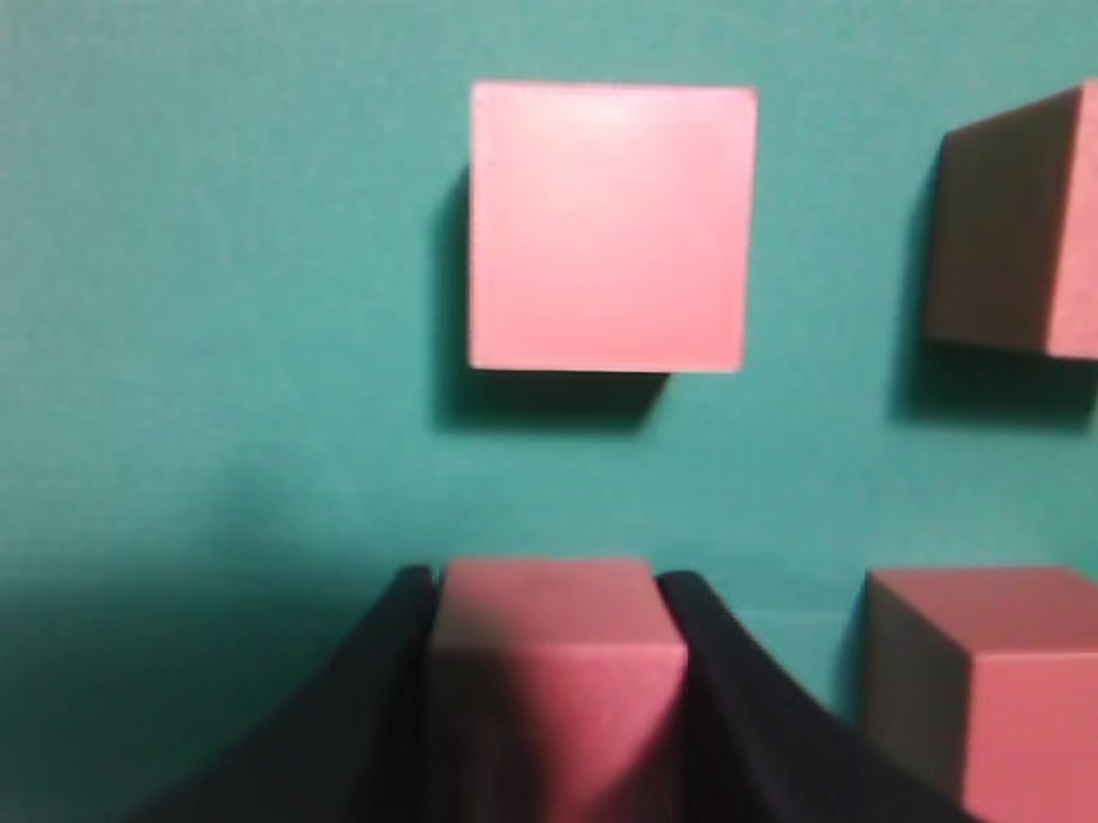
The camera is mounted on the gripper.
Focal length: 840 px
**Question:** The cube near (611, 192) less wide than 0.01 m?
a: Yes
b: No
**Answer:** b

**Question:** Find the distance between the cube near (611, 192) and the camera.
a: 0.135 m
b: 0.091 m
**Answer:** b

